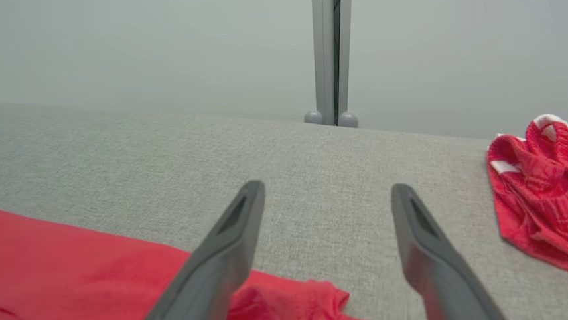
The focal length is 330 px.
Looking through the camera, the surface at (177, 293) is about 0.07 m away.
The camera sees the surface at (338, 240) at a depth of 0.21 m.
In the real scene, the surface at (265, 255) and the surface at (512, 202) are separated by 0.18 m, point to point.
